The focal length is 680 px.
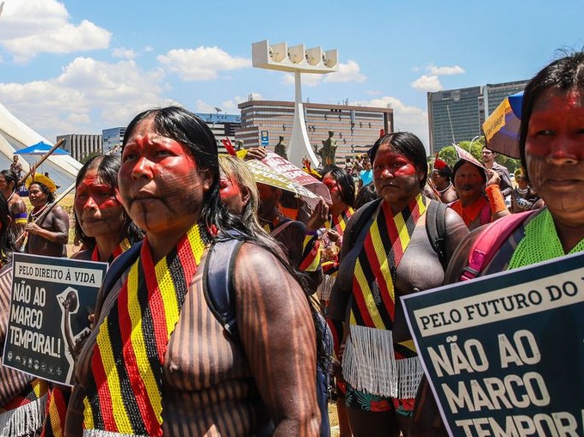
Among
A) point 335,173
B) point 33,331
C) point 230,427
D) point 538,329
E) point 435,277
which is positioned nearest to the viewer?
point 538,329

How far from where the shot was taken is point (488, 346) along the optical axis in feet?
5.14

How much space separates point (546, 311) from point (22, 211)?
762cm

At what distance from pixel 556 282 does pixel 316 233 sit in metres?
3.96

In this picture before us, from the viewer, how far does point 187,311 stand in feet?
6.32

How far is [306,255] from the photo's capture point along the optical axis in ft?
17.3

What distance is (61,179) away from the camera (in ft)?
132

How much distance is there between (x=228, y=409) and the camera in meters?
1.88

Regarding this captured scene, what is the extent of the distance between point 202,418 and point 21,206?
710cm

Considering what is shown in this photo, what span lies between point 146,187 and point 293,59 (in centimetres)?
5679

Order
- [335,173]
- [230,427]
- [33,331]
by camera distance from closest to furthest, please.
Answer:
[230,427] < [33,331] < [335,173]

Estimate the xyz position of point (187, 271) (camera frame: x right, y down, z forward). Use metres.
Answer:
(-0.31, 0.16, 2.00)

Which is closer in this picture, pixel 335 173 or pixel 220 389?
pixel 220 389

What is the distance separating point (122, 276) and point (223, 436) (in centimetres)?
67

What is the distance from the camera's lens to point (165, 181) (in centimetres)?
203

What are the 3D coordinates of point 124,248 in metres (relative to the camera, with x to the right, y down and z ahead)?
(-0.87, 0.16, 3.52)

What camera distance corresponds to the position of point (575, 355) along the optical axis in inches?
57.6

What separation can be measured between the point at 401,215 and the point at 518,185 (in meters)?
5.63

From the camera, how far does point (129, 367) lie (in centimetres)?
193

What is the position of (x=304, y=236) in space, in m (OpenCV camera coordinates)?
(0.09, 0.14, 5.27)

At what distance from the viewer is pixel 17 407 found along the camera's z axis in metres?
3.28

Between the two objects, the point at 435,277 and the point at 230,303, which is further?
the point at 435,277

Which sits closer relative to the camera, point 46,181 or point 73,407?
point 73,407
